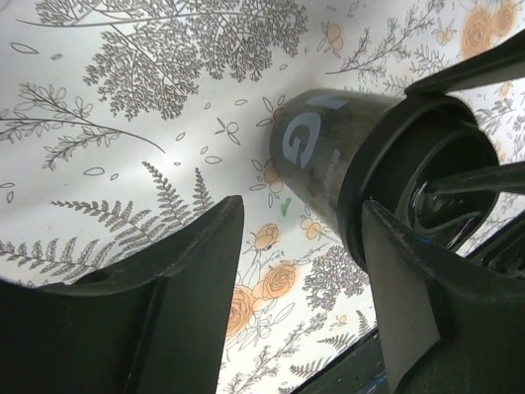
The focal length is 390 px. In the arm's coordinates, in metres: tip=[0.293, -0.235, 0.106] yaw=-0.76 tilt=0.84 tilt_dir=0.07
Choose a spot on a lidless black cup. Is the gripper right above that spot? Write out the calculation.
Lidless black cup: at (346, 148)
Going straight down, the gripper lands at: (209, 155)
Error right in the image ≈ 0.024 m
Error up in the image ≈ 0.018 m
Image right, in the arm's axes = (cos(yaw), sin(yaw)) = (cos(-0.76), sin(-0.76)) = (0.725, -0.689)
Image up, in the arm's axes = (-sin(yaw), cos(yaw)) = (0.689, 0.725)
Move = error right × image right + error up × image up = 0.024 × (0.725, -0.689) + 0.018 × (0.689, 0.725) = (0.030, -0.003) m
Target = tip + move = (0.293, -0.235) + (0.030, -0.003) = (0.323, -0.238) m
Distance to move = √(0.030² + (-0.003)²) = 0.030 m
Lined up (within 0.02 m)? 0.030 ≥ 0.02, so no
